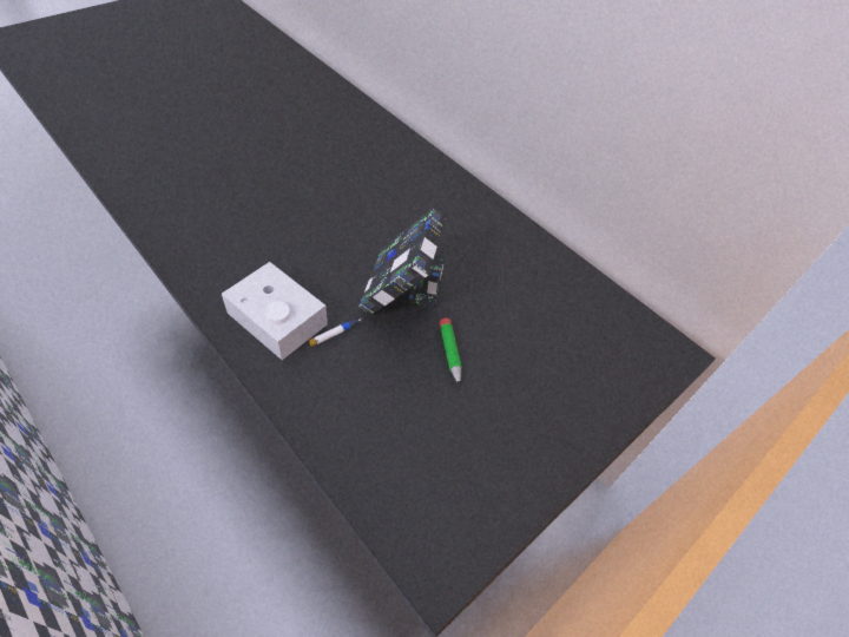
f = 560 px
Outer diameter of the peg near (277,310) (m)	0.035
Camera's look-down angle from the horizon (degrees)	52
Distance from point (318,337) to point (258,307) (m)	0.100
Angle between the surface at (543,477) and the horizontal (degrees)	0
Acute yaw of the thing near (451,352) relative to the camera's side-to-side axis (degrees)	81
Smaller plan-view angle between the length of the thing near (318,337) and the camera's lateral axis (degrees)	35
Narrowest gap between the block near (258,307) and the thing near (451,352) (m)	0.178
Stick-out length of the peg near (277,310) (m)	0.012
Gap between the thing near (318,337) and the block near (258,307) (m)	0.006
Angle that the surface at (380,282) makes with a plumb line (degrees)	34
